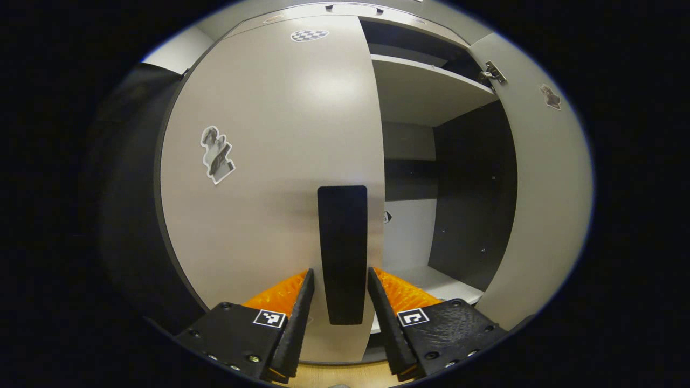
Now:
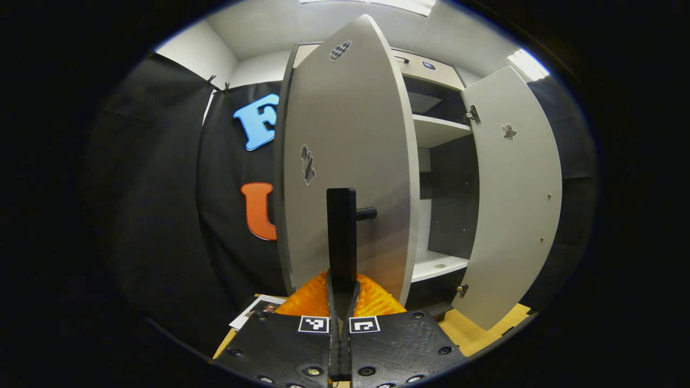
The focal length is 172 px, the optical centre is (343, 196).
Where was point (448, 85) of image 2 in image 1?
[448, 39]
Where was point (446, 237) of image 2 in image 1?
[454, 253]
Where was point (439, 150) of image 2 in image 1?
[446, 130]
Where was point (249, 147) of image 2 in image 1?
hidden
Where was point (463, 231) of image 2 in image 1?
[479, 245]
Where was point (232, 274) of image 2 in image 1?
hidden
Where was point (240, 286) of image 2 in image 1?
hidden
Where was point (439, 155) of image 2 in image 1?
[447, 137]
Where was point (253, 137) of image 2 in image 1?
hidden
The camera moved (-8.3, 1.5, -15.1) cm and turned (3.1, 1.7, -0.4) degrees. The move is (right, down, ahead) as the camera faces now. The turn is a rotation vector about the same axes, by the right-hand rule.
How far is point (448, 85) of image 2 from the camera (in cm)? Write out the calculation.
Match in image 1: (448, 39)
Lens distortion: too large to triangulate
Estimated depth ~ 31.4 cm
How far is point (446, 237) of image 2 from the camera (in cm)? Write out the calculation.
Match in image 1: (454, 253)
Lens distortion: too large to triangulate
Estimated depth ~ 49.5 cm
